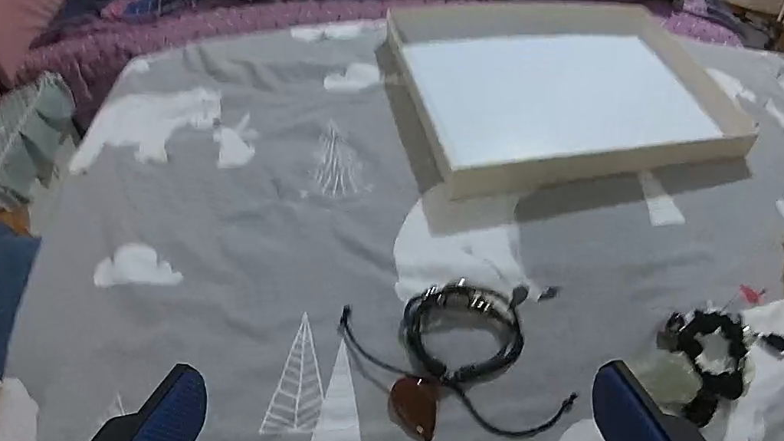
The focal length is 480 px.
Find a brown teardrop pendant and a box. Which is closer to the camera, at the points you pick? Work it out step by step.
Brown teardrop pendant: at (415, 399), depth ≈ 25.7 cm
Box: at (526, 94), depth ≈ 42.7 cm
Comparison: 25.7 < 42.7
Answer: brown teardrop pendant
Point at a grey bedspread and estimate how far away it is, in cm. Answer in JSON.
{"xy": [249, 188], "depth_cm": 36.0}
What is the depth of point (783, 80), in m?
0.475
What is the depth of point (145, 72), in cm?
47.1
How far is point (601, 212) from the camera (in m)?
0.343
